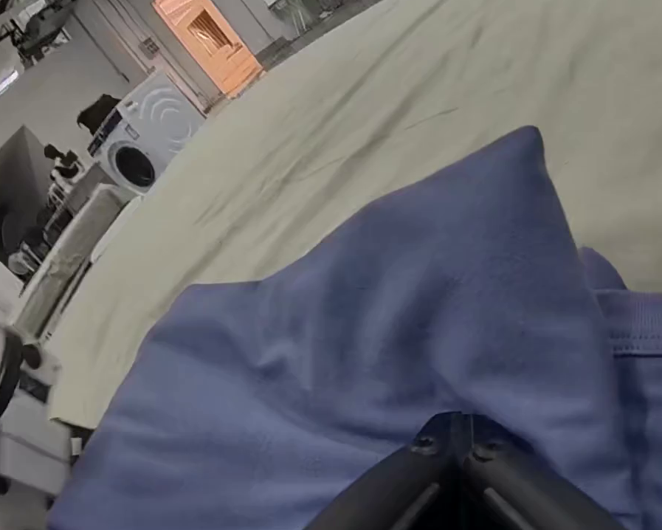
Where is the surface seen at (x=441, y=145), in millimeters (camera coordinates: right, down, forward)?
(63, -71, 235)

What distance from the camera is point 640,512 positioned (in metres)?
0.060

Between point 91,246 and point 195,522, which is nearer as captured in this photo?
point 195,522

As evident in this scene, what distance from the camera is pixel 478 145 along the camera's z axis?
21.0 centimetres

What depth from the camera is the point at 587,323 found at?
82 mm

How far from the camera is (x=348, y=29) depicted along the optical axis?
83.4 centimetres

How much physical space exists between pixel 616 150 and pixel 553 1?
253mm

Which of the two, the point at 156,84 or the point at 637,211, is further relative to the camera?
the point at 156,84

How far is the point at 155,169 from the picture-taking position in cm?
278.5

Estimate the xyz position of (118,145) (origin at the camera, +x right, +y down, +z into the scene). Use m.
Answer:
(-1.515, -0.771, 2.671)

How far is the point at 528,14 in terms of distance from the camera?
298 mm

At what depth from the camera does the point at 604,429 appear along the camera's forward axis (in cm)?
6.9

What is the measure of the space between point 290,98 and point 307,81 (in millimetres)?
47

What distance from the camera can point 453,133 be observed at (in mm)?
237

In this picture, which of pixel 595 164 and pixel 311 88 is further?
pixel 311 88

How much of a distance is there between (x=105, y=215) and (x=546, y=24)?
2.079 m

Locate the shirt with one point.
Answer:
[367, 351]

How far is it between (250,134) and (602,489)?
63.8cm
